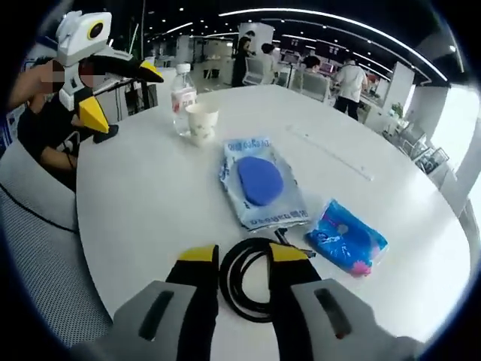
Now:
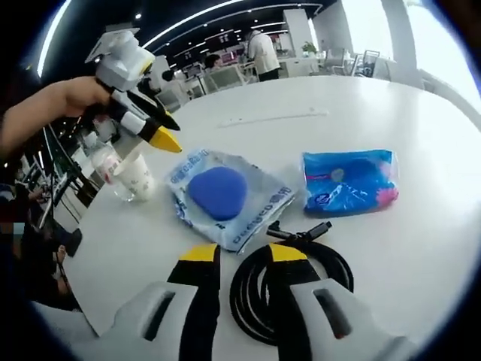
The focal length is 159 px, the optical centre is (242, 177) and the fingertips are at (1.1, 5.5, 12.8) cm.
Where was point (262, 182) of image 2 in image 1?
[293, 196]
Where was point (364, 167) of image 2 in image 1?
[363, 238]
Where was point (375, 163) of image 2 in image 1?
[371, 241]
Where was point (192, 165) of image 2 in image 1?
[251, 146]
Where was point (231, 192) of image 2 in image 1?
[268, 187]
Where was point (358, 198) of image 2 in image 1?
[343, 253]
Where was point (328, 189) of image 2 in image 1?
[329, 233]
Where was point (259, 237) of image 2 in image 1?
[269, 231]
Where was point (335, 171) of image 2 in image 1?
[342, 226]
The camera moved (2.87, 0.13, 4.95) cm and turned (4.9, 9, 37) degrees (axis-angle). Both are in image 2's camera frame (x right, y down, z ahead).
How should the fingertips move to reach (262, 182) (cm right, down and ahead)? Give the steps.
Same point in image 1: (293, 196)
Lens distortion: too large to triangulate
Estimated depth ~ 20.8 cm
Right of the camera = (x - centre x) * depth / focal length = (262 - 242) * 20.8 / 159 = 2.6 cm
Down from the camera = (y - centre y) * depth / focal length = (182 - 177) * 20.8 / 159 = 0.7 cm
From the fingertips = (right, down, depth) - fingertips = (2.6, 0.7, 20.8) - (1.1, 5.5, 12.8) = (1.5, -4.8, 8.0) cm
Between the fingers? no
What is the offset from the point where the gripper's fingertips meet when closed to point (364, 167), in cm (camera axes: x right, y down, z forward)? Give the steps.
Same point in image 1: (363, 238)
Lens distortion: too large to triangulate
Estimated depth ~ 15.4 cm
Right of the camera ~ 14.9 cm
Down from the camera ~ -1.2 cm
From the fingertips = (right, down, depth) - fingertips = (14.9, -1.2, 15.4) - (1.1, 5.5, 12.8) = (13.8, -6.7, 2.6) cm
Between the fingers? no
